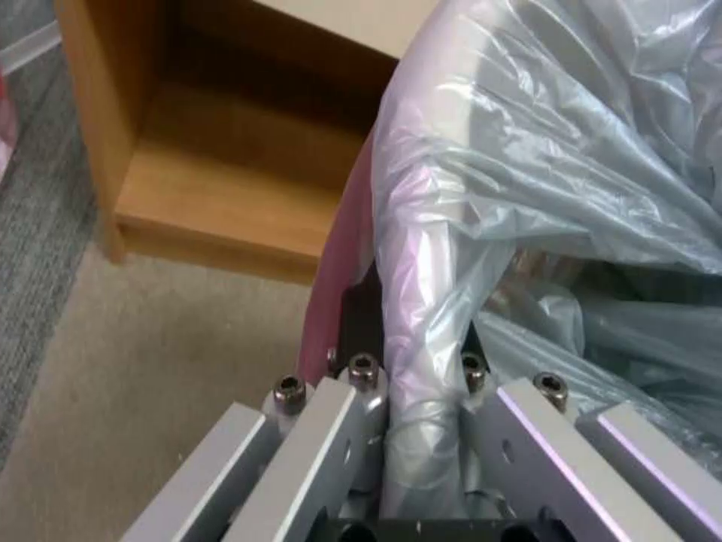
Along the camera's viewing axis, the garbage bag at pixel (422, 315) is 9.6 centimeters out.
Pixel (46, 239) sits 40.0 centimeters from the camera.
Measured point to point, the garbage bag at pixel (422, 315) and pixel (168, 266) are 43.1 centimeters apart.
Looking through the camera, pixel (168, 266) is about 44.6 centimeters away.
Pixel (334, 46) lies at a distance from pixel (559, 50) of about 53.5 centimeters.
Seen from the camera, pixel (65, 203) lies at a depth of 42.8 centimeters.
In terms of distance to the camera, between pixel (244, 176) and pixel (559, 50) the larger belongs to pixel (244, 176).
The z-distance from the camera to pixel (73, 226) is 42.1 centimeters.
